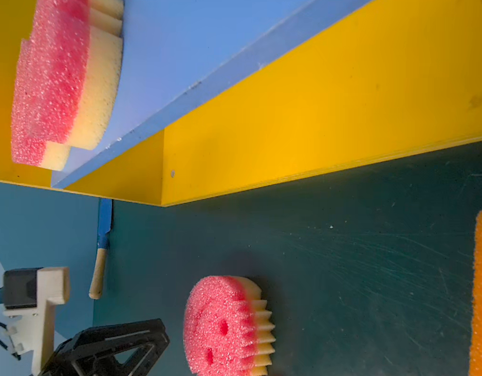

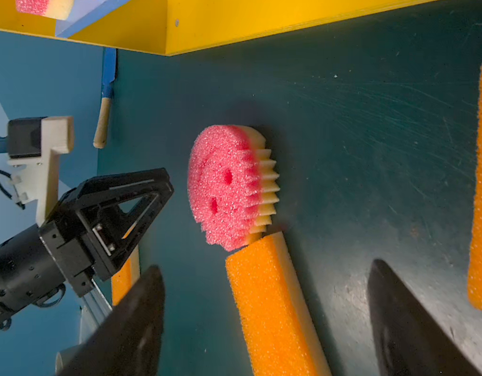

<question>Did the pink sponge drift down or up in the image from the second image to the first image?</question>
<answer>down</answer>
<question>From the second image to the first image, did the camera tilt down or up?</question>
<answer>up</answer>
